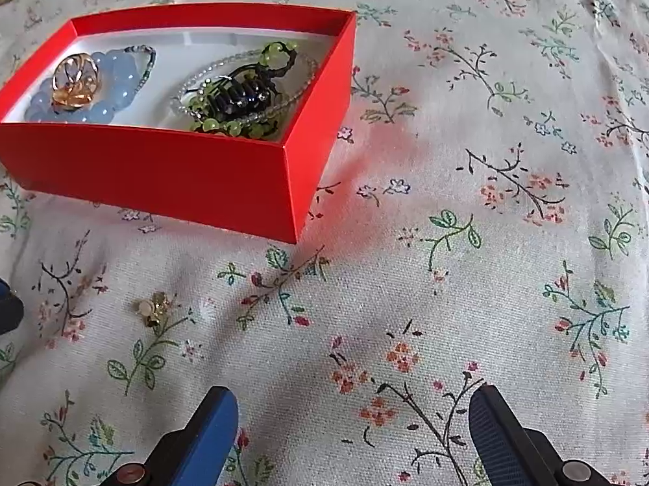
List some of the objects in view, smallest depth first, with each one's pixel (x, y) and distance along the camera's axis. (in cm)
- gold ring: [76, 81], 13.7 cm
- small gold earring: [154, 311], 14.2 cm
- blue bead bracelet: [119, 80], 14.3 cm

